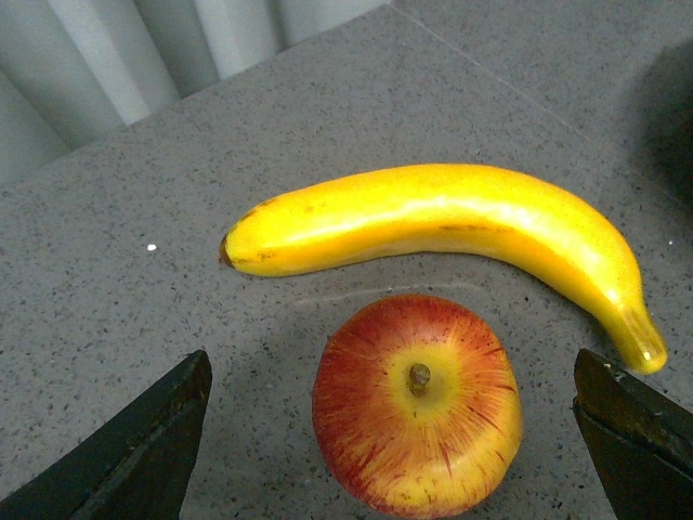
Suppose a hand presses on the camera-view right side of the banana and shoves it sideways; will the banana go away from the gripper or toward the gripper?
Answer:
toward the gripper
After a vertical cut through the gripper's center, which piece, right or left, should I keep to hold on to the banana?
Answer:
right
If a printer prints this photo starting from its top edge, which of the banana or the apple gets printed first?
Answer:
the banana
